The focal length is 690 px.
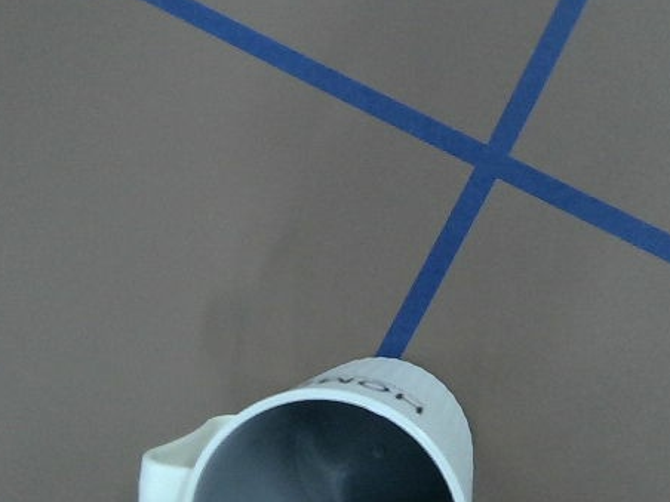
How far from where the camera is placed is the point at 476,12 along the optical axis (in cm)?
27.6

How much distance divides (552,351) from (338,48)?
153 millimetres

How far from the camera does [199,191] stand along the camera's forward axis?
0.995ft

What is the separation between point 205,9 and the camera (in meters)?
0.30

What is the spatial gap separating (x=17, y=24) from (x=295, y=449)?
230mm

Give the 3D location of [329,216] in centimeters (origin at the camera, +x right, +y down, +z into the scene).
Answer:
(-0.2, -1.4, 28.9)

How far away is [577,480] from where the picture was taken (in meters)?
0.26

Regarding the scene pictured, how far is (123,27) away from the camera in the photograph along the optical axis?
12.34 inches

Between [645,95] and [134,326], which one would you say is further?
[134,326]

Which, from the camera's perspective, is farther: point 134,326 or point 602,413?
point 134,326

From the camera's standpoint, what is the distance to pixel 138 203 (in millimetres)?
310

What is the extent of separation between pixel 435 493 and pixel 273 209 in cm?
13.5

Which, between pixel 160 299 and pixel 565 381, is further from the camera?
pixel 160 299

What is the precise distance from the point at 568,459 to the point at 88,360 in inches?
8.30

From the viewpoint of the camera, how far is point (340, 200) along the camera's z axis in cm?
28.8

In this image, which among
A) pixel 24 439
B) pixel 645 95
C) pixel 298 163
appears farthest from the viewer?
pixel 24 439

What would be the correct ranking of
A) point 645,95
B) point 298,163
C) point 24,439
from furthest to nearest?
point 24,439 → point 298,163 → point 645,95

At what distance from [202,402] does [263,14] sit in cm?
16.9

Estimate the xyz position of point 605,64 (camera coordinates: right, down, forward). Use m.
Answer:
(0.106, -0.074, 0.264)

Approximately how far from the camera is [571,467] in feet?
0.86

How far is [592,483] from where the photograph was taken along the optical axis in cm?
26.1

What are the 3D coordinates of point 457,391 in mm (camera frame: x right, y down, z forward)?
(50, 57, 275)

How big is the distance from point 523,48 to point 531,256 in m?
0.08
